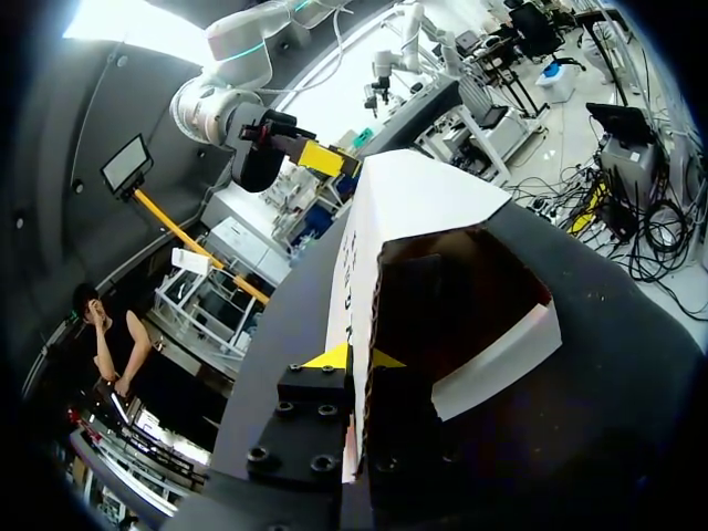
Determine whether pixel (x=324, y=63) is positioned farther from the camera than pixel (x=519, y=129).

Yes.

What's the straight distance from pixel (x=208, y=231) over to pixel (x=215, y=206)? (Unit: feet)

Somewhere around 2.0 feet.

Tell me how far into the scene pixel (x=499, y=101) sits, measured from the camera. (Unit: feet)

Roughly 4.5 feet from the viewpoint.

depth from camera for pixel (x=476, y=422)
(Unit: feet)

Approximately 0.3 feet.

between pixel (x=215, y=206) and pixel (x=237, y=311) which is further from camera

Pixel (x=215, y=206) is deeper.

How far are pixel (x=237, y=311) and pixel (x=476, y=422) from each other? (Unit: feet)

Estimated: 11.8 feet.

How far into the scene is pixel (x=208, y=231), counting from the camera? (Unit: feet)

Depth: 14.9 feet.

